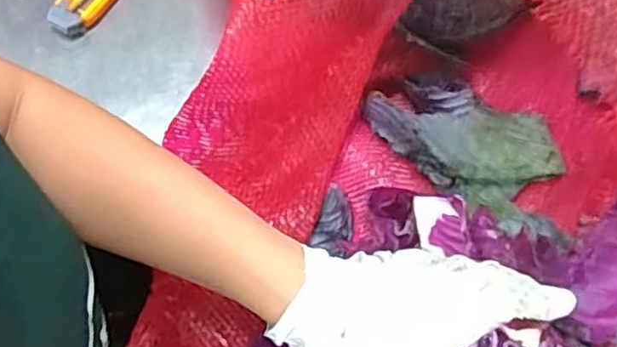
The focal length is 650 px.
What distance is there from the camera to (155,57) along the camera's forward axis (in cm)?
58.2

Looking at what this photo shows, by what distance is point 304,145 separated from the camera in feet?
1.61

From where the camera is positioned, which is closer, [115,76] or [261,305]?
[261,305]

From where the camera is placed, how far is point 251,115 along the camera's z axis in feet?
1.55

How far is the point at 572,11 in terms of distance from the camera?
1.420ft

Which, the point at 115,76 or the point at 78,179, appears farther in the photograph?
the point at 115,76

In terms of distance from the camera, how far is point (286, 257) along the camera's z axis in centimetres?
37.4

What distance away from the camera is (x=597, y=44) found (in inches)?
16.99

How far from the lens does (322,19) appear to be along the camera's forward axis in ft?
1.50

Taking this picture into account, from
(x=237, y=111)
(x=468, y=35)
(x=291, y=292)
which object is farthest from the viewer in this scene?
(x=468, y=35)

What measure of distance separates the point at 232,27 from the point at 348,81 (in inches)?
3.91

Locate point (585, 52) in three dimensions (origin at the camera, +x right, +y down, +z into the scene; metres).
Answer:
(0.177, -0.079, 0.435)

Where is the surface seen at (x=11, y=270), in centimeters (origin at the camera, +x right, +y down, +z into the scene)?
(-13.5, 4.4, 29.0)

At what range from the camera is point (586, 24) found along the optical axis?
43.2 cm

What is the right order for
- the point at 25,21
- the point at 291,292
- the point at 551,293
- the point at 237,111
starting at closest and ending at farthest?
the point at 291,292 → the point at 551,293 → the point at 237,111 → the point at 25,21

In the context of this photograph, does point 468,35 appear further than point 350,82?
Yes

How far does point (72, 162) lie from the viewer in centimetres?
36.8

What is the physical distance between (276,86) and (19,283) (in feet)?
0.77

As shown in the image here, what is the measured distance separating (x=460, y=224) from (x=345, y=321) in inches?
6.27

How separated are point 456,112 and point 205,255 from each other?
0.26 m

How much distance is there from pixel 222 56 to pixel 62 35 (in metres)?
0.22

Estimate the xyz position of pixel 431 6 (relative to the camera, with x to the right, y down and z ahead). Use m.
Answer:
(0.094, -0.129, 0.506)

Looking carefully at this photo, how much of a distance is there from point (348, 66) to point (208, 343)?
0.726ft
